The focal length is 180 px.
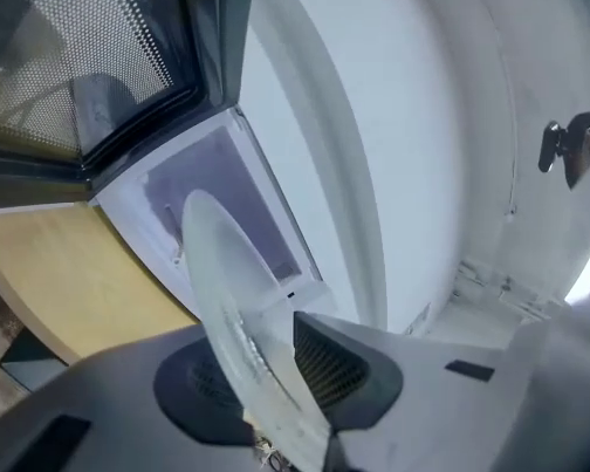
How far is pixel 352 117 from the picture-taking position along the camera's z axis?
61.4 cm

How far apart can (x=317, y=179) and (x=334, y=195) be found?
12.9 cm

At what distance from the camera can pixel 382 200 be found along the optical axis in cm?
81.7

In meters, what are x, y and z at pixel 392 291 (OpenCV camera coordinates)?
(0.692, 0.387, 1.164)

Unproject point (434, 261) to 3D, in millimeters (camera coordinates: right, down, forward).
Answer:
(1291, 243, 1434)

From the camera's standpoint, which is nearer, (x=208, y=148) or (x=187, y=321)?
(x=187, y=321)

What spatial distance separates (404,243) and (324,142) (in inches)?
30.48

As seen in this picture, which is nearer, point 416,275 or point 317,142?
point 317,142

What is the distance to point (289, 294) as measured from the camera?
1.098 ft

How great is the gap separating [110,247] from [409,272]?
5.014ft

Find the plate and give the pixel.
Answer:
(226,269)

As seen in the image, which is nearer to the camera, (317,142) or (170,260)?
(170,260)

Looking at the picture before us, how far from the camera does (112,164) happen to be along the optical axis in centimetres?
12.1

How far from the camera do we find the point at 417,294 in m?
1.457

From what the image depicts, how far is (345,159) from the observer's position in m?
0.804

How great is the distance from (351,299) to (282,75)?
1.389m

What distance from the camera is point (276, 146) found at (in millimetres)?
673

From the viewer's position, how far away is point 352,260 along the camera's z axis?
43.79 inches
